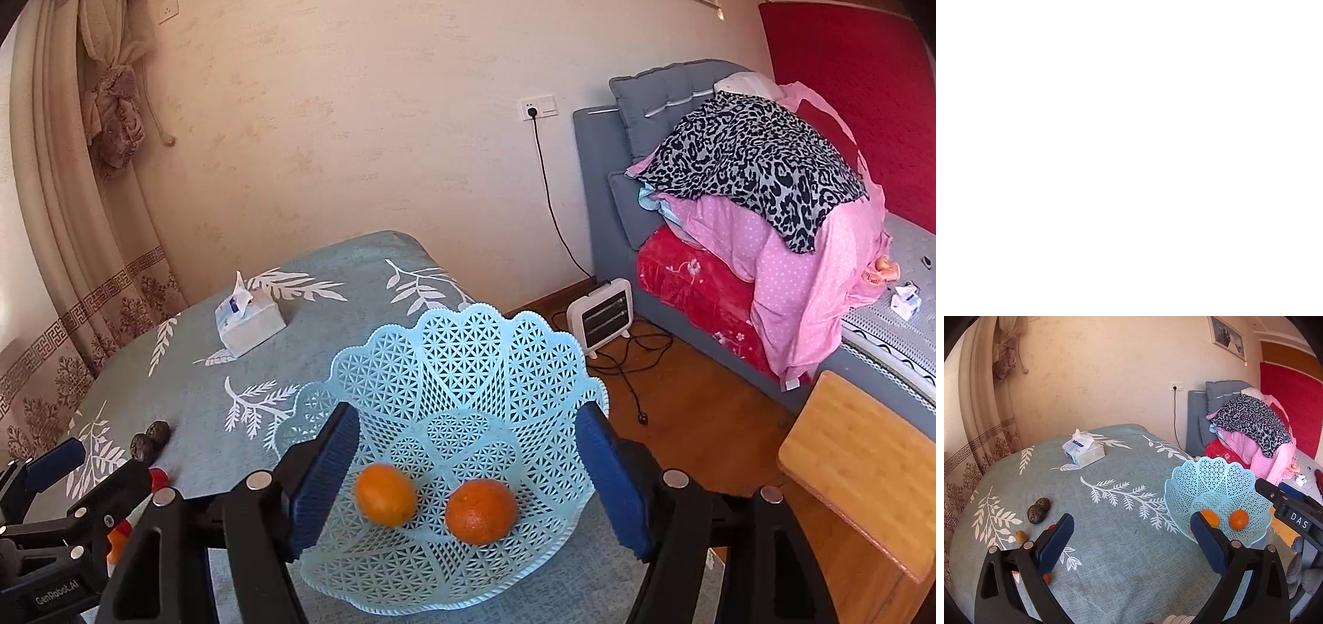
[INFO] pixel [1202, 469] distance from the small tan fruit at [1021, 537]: 40.6 cm
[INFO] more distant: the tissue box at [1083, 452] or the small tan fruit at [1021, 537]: the tissue box
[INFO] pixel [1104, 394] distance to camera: 108.3 cm
